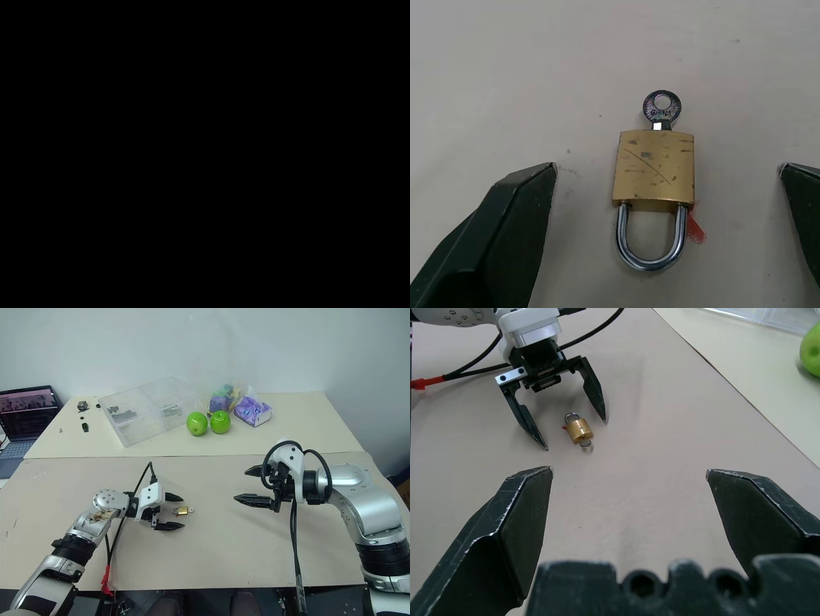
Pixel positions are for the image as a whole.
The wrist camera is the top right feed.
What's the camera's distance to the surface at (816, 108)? 10.6cm
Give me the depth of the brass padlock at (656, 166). 9.4cm
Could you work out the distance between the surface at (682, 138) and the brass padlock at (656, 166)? 1.2cm
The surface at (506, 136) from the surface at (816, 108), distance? 10.5cm
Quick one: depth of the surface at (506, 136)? 11.4cm
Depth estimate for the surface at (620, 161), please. 9.7cm
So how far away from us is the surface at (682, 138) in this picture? 9.8cm
